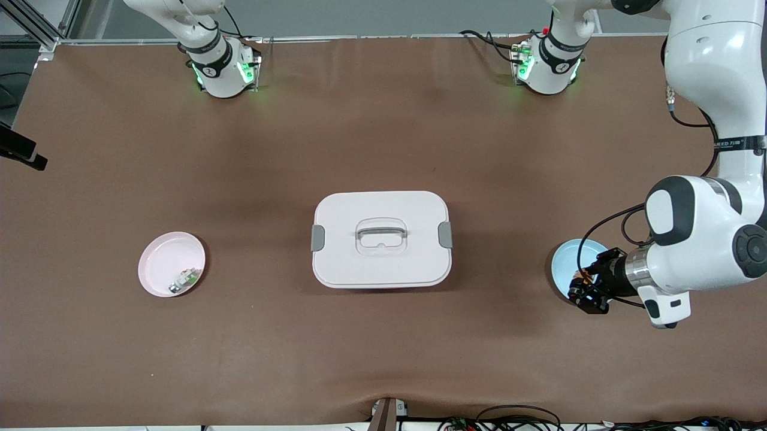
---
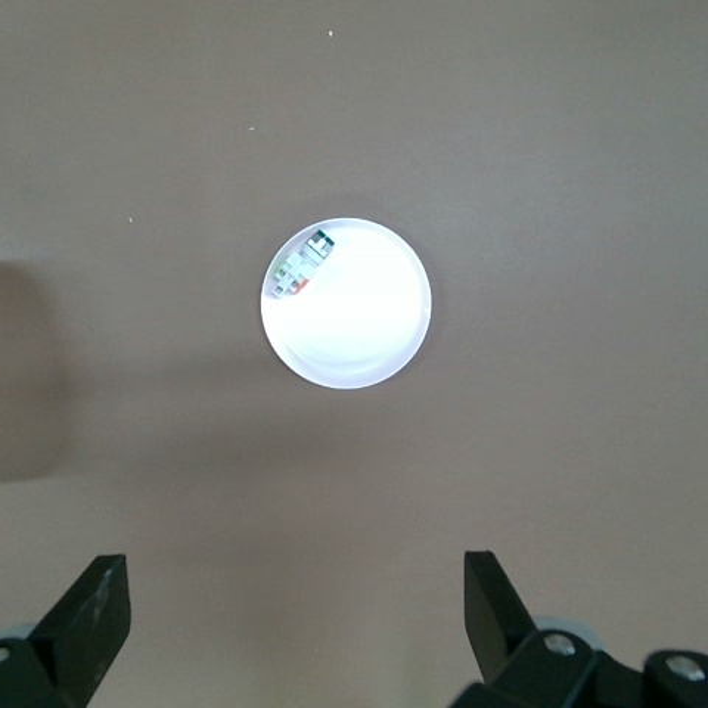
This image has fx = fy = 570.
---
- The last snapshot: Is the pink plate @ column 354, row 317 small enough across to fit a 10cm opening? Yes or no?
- No.
